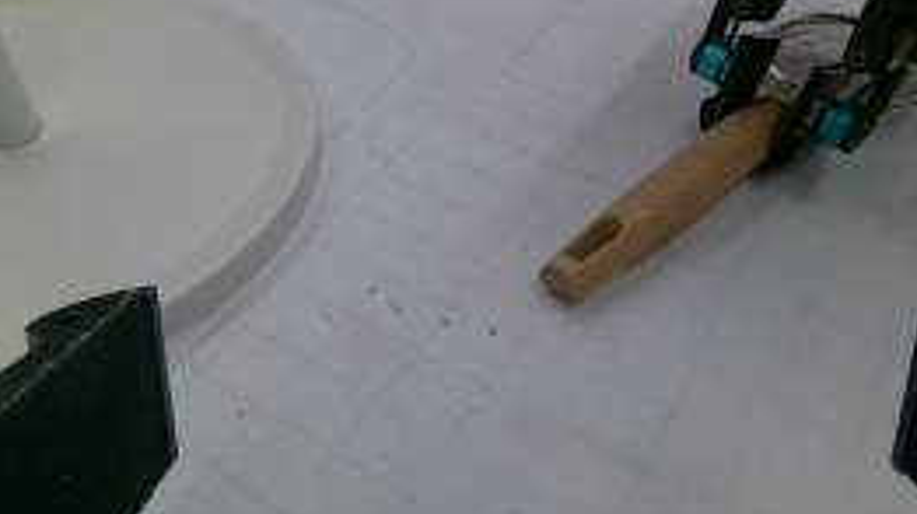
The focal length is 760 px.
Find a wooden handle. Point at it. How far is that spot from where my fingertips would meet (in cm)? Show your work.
Where the fingertips would meet: pixel (523, 330), depth ≈ 11.4 cm
Wooden handle: pixel (712, 166), depth ≈ 25.9 cm
Ahead = object depth − fingertip depth = 25.9 − 11.4 = 14.5 cm
Right of the fingertips ≈ 7.7 cm
Down from the fingertips ≈ -4.6 cm
Total distance = √(ahead² + right² + down²) = √(14.5² + 7.7² + (-4.6)²) = 17.0 cm
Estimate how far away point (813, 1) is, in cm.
37.9
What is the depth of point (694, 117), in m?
0.310
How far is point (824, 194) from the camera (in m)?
0.281
